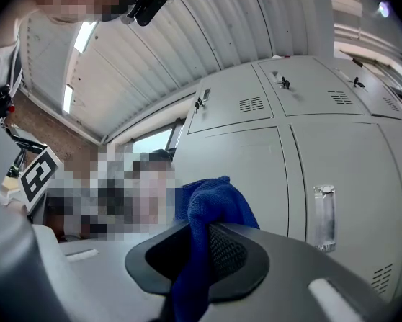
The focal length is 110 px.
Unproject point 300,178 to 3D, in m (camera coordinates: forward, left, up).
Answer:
(0.154, -0.179, -0.030)

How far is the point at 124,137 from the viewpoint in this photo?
2.588 metres

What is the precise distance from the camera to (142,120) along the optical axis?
2.018 meters

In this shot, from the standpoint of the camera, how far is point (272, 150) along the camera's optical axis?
204mm

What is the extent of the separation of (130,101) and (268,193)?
266.2 cm

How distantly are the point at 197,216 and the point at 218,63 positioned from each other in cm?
178.1

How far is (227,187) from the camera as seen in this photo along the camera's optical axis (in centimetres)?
10.8

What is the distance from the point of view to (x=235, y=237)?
64 millimetres

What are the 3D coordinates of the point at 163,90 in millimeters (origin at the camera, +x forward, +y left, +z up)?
(1649, 651, 1228)

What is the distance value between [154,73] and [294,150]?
2.031 metres

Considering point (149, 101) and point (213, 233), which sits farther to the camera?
point (149, 101)

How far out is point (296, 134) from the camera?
0.627 ft

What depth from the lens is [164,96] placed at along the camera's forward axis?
1.748 meters

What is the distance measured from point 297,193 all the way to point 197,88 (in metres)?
1.680

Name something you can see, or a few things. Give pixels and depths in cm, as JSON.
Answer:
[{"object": "lockers", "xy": [257, 172], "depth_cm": 20.0}, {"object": "cloth", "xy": [203, 208], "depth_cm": 9.5}]

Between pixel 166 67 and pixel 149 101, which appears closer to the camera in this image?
pixel 166 67

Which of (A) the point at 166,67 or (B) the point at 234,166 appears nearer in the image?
(B) the point at 234,166

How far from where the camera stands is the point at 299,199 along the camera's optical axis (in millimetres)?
141
